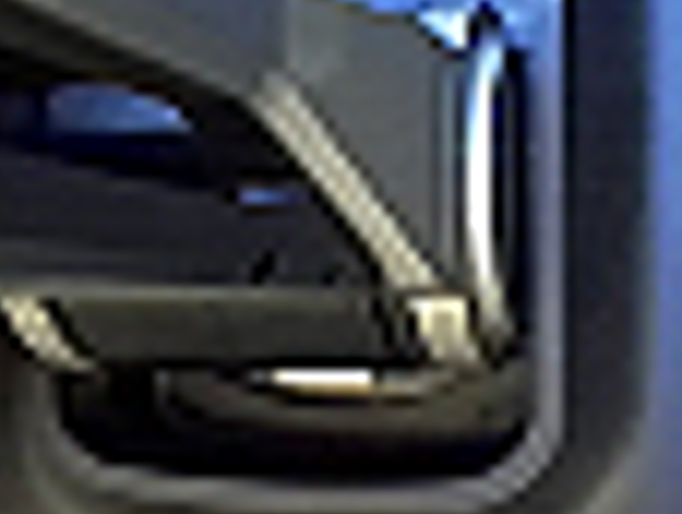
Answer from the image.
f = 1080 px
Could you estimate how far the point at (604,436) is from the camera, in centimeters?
36.2 centimeters.
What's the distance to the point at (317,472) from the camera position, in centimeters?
40.0 centimeters.
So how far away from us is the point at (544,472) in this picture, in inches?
14.4 inches.
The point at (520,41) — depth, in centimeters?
35.7 centimeters.
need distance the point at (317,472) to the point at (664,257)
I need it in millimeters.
148 millimeters.
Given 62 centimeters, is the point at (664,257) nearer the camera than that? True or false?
True.
